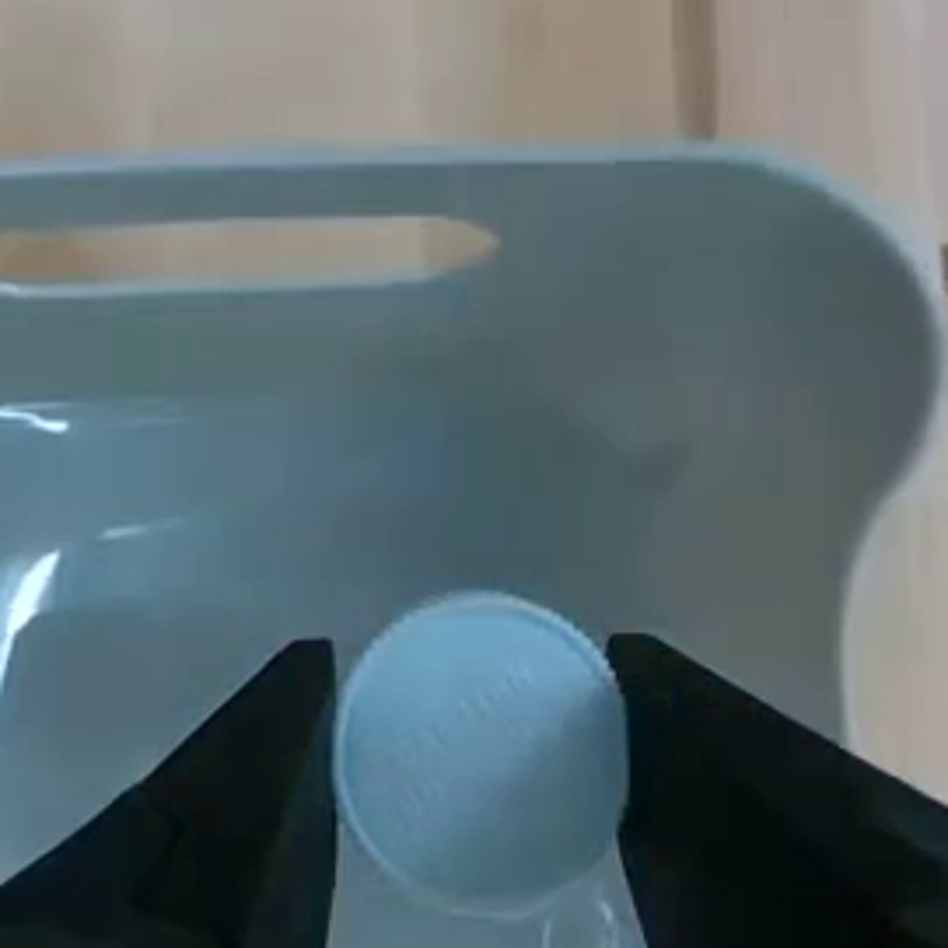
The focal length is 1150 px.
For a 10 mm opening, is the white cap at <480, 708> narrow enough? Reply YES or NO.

NO

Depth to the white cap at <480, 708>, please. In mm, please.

86 mm

